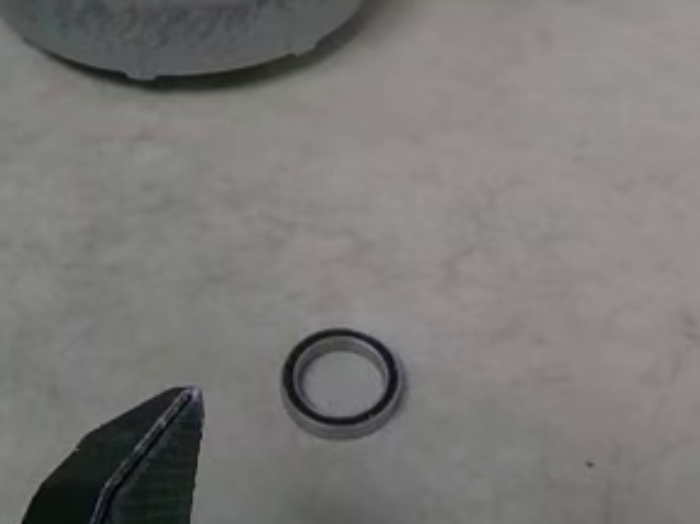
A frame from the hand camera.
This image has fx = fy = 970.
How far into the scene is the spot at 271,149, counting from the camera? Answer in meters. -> Roughly 0.189 meters from the viewpoint.
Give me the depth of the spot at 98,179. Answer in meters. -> Its depth is about 0.183 meters.
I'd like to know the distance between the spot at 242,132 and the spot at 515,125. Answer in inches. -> That's roughly 2.1 inches.
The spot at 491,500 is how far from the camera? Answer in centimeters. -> Maybe 14.1 centimeters.
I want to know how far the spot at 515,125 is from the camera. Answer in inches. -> I'd estimate 7.6 inches.
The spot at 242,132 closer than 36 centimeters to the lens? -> Yes.
